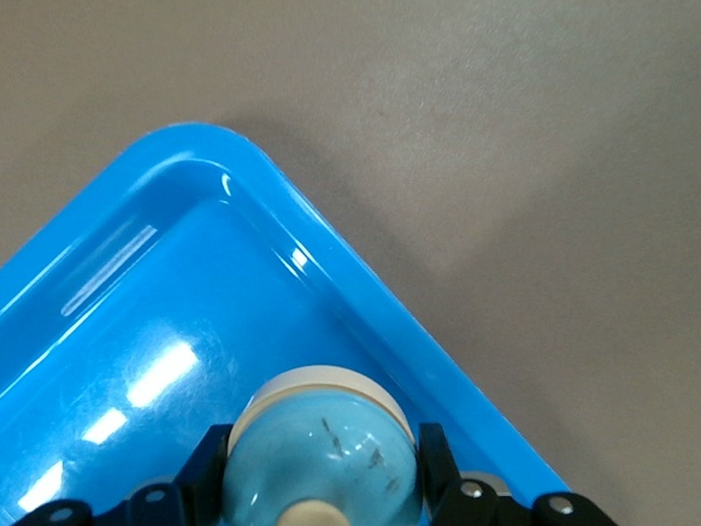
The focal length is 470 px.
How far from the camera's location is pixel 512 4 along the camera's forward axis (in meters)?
0.194

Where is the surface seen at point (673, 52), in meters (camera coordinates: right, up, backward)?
(0.135, 0.088, -0.193)

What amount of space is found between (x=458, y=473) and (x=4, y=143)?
0.731ft

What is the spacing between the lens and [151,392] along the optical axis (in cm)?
20.1

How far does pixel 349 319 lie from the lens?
187mm

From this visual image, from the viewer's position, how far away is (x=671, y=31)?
0.633 ft

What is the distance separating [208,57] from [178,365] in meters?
0.132

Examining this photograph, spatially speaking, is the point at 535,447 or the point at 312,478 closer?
the point at 312,478

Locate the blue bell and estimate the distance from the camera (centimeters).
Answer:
(323, 466), 11.7 centimeters

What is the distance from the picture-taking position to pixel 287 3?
19.7cm

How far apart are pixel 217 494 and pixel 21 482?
0.131 metres

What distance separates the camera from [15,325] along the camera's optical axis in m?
0.176

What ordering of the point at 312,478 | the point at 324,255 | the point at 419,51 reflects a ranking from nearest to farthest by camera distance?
1. the point at 312,478
2. the point at 324,255
3. the point at 419,51

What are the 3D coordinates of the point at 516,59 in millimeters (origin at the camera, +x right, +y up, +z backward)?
(69, 85, -195)

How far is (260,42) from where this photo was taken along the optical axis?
0.198 meters

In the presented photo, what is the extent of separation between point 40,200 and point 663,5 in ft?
0.905

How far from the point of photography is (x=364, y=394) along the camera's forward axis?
0.137 metres

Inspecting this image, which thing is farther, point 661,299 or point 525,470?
point 661,299
